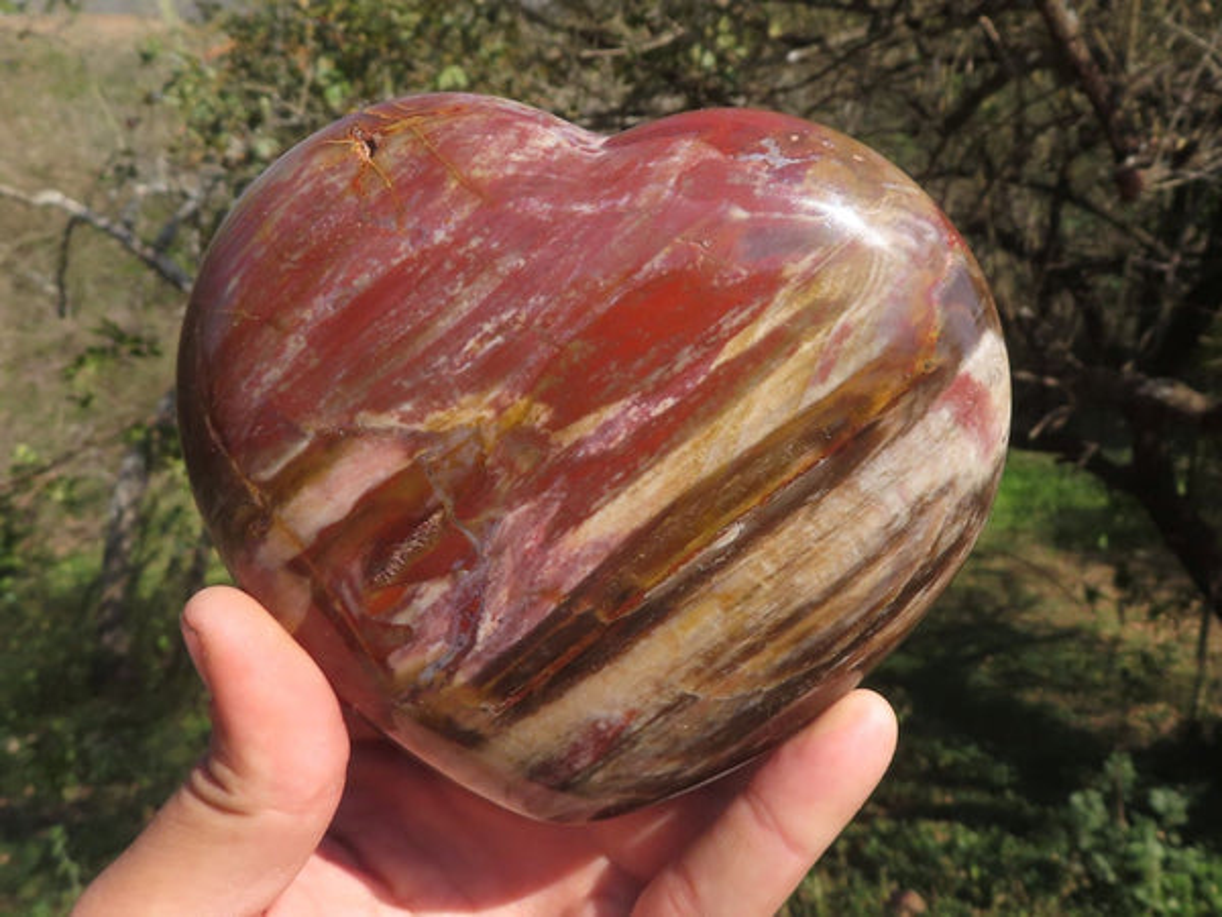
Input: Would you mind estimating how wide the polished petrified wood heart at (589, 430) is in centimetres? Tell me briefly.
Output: 13.1 cm
